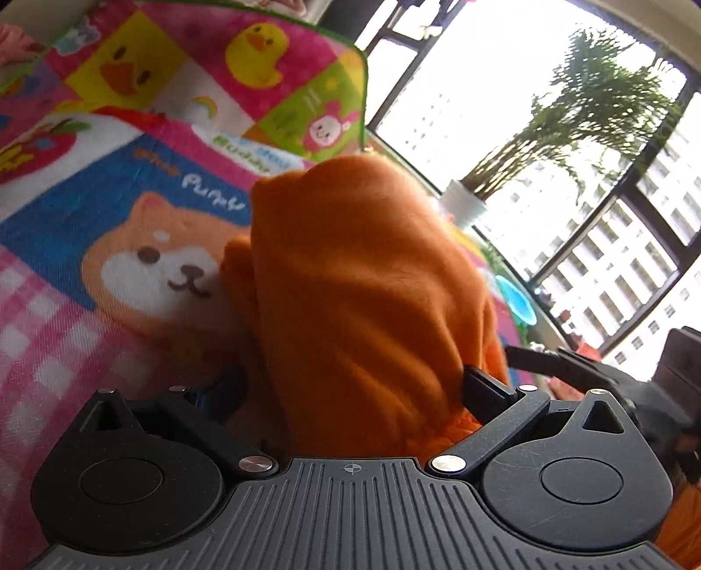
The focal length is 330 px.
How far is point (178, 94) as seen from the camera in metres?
0.432

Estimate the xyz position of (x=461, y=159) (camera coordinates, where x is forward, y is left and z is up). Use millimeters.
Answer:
(2291, -844, 1013)

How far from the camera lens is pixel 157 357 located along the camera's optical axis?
0.144m

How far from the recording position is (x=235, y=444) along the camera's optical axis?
0.069 meters

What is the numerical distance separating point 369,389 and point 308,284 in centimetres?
4.6

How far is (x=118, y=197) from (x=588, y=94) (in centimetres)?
220.1

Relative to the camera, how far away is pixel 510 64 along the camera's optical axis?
5.949 ft

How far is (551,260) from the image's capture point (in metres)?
1.849

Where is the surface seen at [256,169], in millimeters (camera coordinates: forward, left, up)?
(327, 103, 130)

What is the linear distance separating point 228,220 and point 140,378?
0.522 ft

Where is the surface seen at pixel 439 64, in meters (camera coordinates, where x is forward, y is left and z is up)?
(2.243, -0.752, 1.933)

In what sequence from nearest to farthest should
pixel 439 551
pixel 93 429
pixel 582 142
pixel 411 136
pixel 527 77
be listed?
pixel 439 551 → pixel 93 429 → pixel 582 142 → pixel 527 77 → pixel 411 136

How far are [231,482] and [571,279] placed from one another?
2.260m

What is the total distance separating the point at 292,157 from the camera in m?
0.385

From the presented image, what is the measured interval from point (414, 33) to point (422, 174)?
1430mm

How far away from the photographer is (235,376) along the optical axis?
0.121 meters

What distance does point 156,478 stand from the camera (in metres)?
0.050

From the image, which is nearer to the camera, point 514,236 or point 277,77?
point 277,77

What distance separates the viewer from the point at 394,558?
0.037 meters

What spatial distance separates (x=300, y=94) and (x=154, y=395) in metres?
0.571

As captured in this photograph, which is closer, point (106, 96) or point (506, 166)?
point (106, 96)

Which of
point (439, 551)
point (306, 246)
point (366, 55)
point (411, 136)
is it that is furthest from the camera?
point (411, 136)

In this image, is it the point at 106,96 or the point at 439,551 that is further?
the point at 106,96
